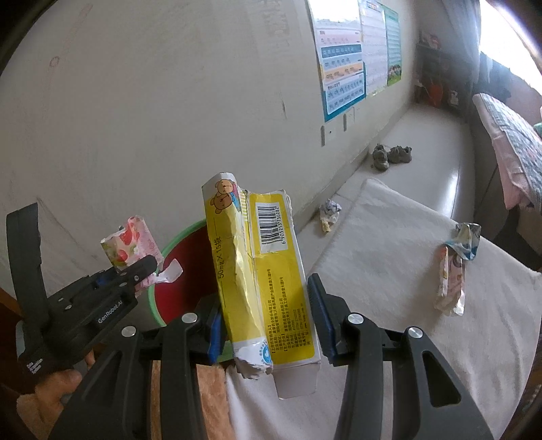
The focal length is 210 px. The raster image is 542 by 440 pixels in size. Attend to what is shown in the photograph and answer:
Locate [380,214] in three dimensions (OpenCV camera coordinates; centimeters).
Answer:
(18.9, -2.3, 32.7)

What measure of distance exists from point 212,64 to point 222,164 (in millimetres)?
238

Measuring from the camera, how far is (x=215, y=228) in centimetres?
10.3

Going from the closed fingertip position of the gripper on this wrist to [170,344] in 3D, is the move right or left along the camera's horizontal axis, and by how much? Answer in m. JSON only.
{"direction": "left", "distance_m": 0.037}

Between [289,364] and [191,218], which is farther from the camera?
[191,218]

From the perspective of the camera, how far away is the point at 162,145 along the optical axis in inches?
13.34

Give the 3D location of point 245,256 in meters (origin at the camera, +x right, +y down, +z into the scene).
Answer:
(-0.012, 0.014, 0.100)

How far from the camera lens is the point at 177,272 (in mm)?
229

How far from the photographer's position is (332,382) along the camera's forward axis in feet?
0.648

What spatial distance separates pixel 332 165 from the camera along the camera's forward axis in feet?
2.821

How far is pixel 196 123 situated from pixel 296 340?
42.0 cm

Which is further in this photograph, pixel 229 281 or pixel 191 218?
pixel 191 218

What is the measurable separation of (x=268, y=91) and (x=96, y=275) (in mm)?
519

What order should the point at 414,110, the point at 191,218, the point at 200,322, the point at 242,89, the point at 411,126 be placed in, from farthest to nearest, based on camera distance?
the point at 414,110 → the point at 411,126 → the point at 191,218 → the point at 242,89 → the point at 200,322

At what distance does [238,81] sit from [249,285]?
454mm

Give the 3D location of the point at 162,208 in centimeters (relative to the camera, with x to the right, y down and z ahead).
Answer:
(-23.6, -4.2, 40.8)

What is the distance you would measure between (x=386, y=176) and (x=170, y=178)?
104.3 cm

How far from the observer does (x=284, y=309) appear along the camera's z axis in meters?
0.098

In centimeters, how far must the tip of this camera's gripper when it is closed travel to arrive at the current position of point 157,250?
16.3

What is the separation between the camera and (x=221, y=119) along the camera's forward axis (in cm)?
40.3

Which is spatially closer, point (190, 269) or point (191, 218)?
point (190, 269)

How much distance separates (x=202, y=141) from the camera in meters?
0.400

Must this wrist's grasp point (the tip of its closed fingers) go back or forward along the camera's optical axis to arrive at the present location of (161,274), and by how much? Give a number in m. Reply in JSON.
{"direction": "forward", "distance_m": 0.093}

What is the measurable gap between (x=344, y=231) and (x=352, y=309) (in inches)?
5.10

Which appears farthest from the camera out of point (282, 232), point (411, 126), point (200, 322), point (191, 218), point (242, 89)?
point (411, 126)

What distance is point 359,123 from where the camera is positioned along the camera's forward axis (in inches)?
34.13

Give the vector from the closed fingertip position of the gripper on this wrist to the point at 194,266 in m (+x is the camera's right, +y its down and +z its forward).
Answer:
(-0.160, 0.043, 0.276)
